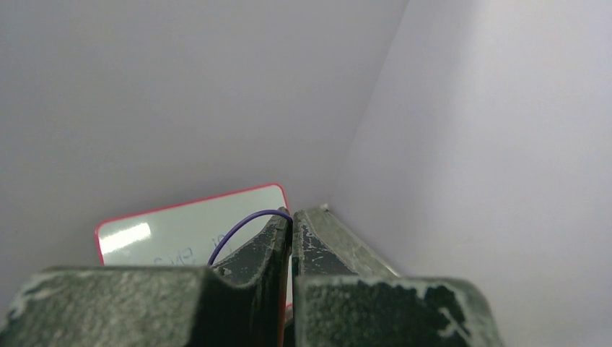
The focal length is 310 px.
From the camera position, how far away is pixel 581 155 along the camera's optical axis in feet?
2.132

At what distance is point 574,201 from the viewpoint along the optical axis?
674 millimetres

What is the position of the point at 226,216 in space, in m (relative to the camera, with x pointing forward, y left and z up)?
(0.723, 0.183, -0.095)

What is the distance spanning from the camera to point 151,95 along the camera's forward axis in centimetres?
54.3

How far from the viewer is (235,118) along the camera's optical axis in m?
0.693

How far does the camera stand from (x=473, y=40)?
749mm

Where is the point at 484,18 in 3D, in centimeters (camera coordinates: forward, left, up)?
(72.4, -42.1, 36.8)

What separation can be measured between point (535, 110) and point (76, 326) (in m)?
0.868

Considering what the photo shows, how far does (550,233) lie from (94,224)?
3.259 ft

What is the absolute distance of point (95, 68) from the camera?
0.464 m

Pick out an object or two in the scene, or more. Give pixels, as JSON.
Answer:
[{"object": "cable", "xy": [241, 224]}]

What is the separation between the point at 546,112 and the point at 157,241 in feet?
2.882

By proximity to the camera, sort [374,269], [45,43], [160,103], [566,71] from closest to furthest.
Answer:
[45,43] → [160,103] → [566,71] → [374,269]

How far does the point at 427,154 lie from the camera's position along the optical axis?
35.13 inches

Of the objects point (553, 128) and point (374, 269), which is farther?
point (374, 269)

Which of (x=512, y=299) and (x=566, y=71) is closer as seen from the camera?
(x=566, y=71)

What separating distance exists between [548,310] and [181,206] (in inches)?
35.66

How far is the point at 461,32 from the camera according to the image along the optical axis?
76.4cm
